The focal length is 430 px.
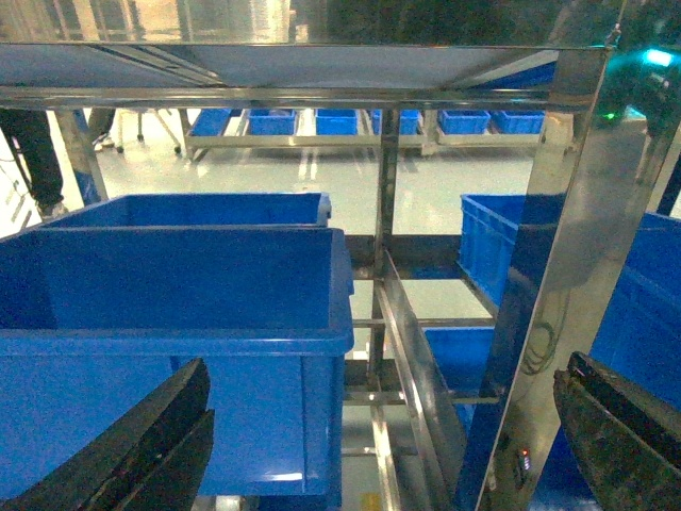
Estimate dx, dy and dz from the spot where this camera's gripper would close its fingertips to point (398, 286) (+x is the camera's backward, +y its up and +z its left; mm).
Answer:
(-700, -15, -80)

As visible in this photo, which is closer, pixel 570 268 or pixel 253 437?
pixel 570 268

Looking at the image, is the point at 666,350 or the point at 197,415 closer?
the point at 197,415

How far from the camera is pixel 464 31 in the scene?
152 millimetres

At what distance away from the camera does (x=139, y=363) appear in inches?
13.04

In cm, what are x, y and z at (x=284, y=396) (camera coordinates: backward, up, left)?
(-35.1, -10.6, 5.4)

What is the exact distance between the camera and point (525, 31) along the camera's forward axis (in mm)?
157

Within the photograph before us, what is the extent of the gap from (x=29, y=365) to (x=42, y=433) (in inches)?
2.94

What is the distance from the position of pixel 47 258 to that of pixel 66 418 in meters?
0.376

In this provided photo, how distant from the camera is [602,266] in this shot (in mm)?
189

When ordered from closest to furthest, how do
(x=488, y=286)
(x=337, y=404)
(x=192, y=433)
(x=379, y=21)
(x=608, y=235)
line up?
(x=192, y=433)
(x=379, y=21)
(x=608, y=235)
(x=337, y=404)
(x=488, y=286)

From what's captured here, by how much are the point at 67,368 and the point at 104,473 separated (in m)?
0.328

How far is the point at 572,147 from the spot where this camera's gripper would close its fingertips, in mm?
123

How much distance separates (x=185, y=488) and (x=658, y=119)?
0.189m

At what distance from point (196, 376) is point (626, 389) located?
8.9cm

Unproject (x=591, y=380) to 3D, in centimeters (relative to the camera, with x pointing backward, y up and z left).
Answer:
(-9.0, -2.4, -5.0)

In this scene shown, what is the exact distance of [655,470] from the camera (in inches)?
2.81

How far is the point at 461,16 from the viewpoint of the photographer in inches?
5.80

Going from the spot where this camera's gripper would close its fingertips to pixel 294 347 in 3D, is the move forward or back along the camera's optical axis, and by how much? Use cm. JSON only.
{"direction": "forward", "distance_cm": 21.7}

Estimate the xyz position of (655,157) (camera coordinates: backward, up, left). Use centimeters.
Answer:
(-16.2, 4.2, -11.6)

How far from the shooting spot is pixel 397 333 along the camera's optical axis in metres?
0.744

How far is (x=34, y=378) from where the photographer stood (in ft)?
1.118

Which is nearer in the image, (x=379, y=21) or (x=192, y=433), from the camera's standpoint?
(x=192, y=433)

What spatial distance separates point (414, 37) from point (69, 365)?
13.52 inches

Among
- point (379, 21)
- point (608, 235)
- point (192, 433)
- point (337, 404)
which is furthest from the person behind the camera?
point (337, 404)

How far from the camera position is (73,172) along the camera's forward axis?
3.117 feet

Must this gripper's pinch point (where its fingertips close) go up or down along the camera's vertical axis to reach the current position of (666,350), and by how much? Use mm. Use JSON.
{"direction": "down", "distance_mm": 56}
